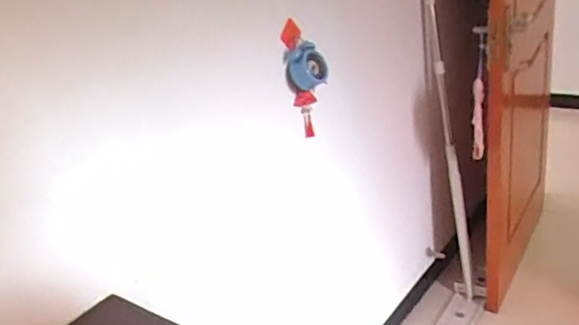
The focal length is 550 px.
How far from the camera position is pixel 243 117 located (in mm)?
1374

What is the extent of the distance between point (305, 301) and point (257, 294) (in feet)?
0.573

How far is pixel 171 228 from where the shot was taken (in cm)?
183.2

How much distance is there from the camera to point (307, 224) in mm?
1721

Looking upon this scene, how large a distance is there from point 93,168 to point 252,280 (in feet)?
2.136

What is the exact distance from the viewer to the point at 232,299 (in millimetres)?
1931

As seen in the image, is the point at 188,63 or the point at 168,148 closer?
the point at 188,63

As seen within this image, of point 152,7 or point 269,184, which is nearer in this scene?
point 152,7

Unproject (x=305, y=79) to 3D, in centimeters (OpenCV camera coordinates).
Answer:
(3.3, -17.4, 116.0)

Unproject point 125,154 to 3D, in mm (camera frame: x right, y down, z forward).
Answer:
(-463, -22, 1553)

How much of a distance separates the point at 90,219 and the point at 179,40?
0.795m

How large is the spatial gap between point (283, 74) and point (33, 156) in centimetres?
80.2

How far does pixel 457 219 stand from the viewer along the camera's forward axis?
5.968ft

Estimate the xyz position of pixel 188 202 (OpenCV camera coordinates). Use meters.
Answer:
(-0.315, 0.124, 1.721)

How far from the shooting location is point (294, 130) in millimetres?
1364

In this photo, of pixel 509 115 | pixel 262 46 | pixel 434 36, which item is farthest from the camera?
pixel 509 115

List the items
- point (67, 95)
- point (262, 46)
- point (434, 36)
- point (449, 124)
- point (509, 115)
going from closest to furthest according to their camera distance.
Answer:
point (262, 46)
point (434, 36)
point (67, 95)
point (449, 124)
point (509, 115)

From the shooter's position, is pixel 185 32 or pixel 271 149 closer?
pixel 185 32

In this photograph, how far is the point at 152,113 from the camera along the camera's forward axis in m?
1.443

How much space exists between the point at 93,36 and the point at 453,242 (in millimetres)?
1283

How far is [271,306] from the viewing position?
1.931 m

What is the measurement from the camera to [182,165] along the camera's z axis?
62.20 inches

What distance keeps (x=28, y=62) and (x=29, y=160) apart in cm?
31.1
